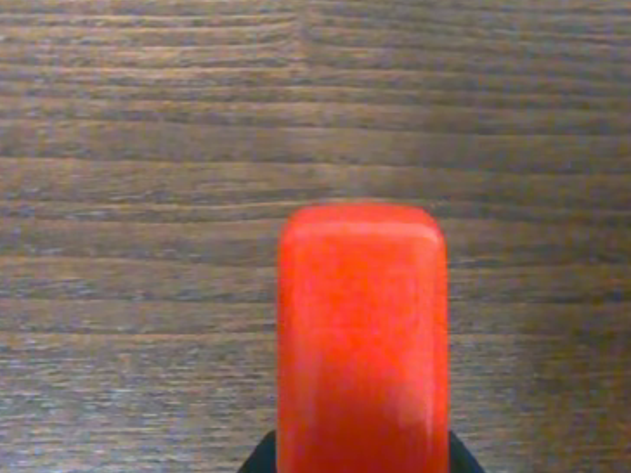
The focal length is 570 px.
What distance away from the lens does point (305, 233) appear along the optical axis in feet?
0.221

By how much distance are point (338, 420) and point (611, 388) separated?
65 millimetres

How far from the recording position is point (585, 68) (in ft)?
0.355

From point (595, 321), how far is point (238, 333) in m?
0.068

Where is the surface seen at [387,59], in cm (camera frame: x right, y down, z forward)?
(1.4, -3.4, 11.0)

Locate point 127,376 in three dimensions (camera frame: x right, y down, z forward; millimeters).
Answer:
(-34, 26, 105)

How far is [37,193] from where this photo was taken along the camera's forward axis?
0.358ft

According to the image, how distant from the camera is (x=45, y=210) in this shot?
0.109 meters

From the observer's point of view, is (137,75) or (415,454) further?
(137,75)

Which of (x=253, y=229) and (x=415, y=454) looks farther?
(x=253, y=229)

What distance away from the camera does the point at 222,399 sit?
0.339 ft

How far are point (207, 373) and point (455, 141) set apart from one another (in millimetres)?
64

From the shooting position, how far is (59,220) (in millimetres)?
108

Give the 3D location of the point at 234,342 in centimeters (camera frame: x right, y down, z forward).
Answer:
(-1.5, 1.9, 10.5)

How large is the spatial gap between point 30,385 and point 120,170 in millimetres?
42

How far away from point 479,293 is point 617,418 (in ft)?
0.117

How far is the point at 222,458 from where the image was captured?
0.335ft

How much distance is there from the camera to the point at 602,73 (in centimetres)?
10.8

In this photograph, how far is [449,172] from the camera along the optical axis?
0.107 meters

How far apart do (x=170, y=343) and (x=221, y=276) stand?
0.015 m
